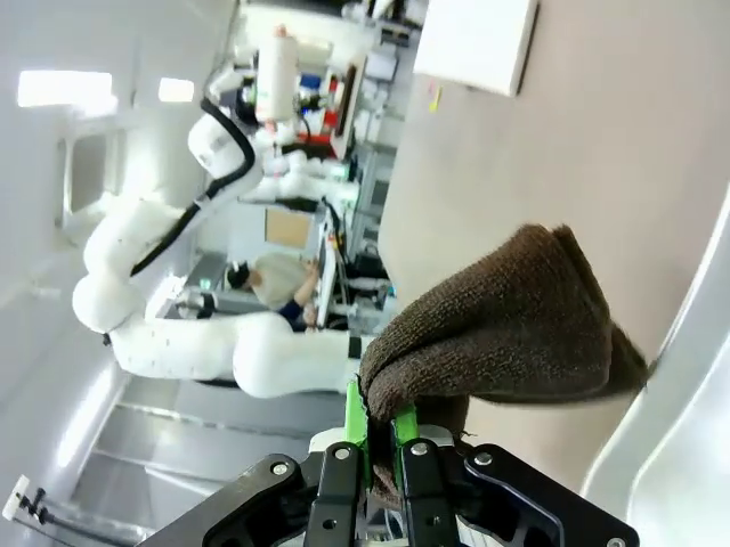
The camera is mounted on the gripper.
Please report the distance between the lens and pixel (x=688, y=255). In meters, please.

0.164

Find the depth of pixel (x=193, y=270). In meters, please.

4.765

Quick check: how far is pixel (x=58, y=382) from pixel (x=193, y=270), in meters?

2.609

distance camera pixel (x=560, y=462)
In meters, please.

0.234

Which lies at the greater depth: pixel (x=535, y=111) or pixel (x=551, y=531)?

pixel (x=535, y=111)

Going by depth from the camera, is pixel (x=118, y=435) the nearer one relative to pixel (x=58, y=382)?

No.

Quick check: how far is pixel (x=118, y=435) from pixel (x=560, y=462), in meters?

3.622

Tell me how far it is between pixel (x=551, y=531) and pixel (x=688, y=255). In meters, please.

0.168

